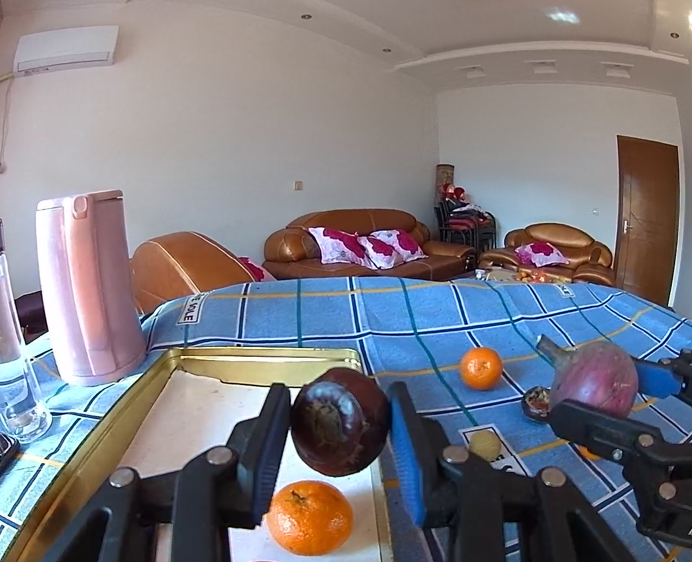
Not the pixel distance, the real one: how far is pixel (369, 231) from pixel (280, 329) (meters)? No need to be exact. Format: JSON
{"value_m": 2.9}
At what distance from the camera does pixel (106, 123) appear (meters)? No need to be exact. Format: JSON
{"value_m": 1.7}
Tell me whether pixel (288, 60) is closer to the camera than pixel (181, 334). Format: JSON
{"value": false}
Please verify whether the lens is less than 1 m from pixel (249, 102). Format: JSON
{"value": false}
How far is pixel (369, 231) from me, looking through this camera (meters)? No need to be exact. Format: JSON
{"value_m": 3.2}
